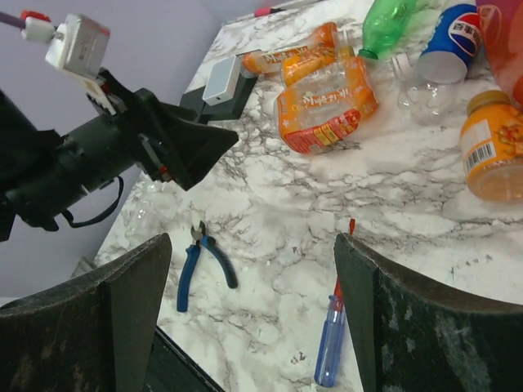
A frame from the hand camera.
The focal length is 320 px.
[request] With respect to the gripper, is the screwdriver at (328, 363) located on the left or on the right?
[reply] Right.
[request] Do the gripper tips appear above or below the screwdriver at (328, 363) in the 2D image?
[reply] Above.
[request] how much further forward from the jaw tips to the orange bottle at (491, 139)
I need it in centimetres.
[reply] 14.8 cm.
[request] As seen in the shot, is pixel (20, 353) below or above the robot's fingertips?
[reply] Below.
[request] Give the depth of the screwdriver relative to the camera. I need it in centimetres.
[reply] 34.5 cm.
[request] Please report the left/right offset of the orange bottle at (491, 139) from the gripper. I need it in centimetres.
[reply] 21.7 cm right.
